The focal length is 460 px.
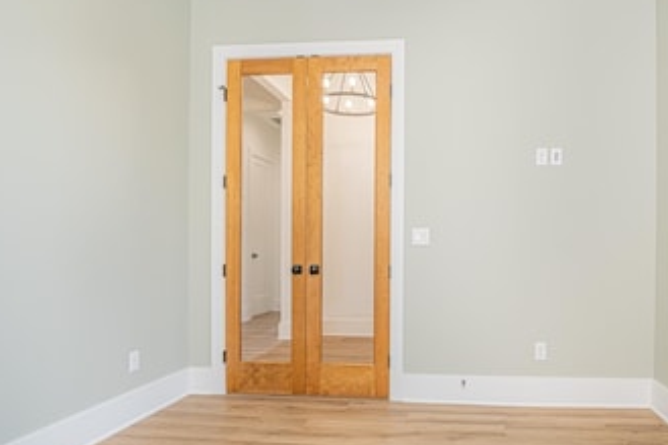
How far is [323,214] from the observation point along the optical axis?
3.40 metres

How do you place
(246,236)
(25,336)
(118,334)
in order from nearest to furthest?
(25,336) < (118,334) < (246,236)

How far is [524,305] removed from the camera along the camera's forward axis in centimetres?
291

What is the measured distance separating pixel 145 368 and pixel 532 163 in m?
2.84

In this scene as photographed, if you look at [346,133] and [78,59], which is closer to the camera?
[78,59]

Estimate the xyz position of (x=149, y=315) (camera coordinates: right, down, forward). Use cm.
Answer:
(-110, 61, 328)

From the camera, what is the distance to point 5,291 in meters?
2.41

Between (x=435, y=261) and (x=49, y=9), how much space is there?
2451 millimetres

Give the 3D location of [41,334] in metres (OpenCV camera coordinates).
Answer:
(-1.31, 0.54, 2.57)

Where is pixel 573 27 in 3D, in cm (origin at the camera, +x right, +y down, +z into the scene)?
(164, -133, 288)

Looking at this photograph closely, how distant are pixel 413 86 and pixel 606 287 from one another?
6.30 feet

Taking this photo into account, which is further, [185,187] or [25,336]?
[185,187]

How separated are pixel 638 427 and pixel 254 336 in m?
2.63

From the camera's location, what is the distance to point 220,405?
10.8 feet

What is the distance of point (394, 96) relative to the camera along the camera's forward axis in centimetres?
326

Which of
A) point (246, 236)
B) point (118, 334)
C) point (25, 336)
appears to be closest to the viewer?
point (25, 336)

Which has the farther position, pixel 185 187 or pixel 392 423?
pixel 185 187

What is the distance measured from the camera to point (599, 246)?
9.09ft

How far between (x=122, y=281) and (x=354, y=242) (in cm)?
140

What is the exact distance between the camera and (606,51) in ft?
9.20

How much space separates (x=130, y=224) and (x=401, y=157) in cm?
172

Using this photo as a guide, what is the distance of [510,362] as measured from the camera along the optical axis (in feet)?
9.56

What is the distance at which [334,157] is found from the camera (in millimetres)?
3387
